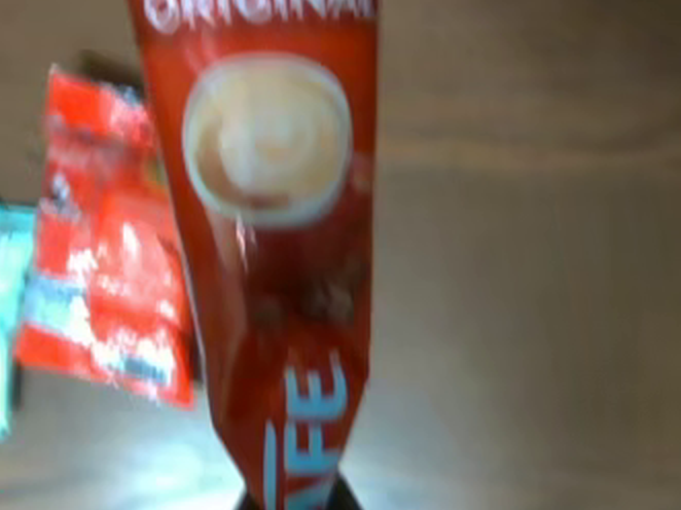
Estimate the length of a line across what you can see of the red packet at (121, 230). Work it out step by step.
Real span: about 15.4 cm
Endpoints: (102, 381), (138, 101)
Span in pixels = sqrt((138 - 102)^2 + (381 - 101)^2) = 282 px
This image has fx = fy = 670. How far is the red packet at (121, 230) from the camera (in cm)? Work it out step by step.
Distance = focal length * real span / span in pixels = 670 * 15.4 / 282 = 36.6 cm
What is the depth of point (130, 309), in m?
0.356
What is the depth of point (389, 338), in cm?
37.5
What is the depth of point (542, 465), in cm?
37.1
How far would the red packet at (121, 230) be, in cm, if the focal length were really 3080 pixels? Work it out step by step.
Distance = focal length * real span / span in pixels = 3080 * 15.4 / 282 = 168.2 cm
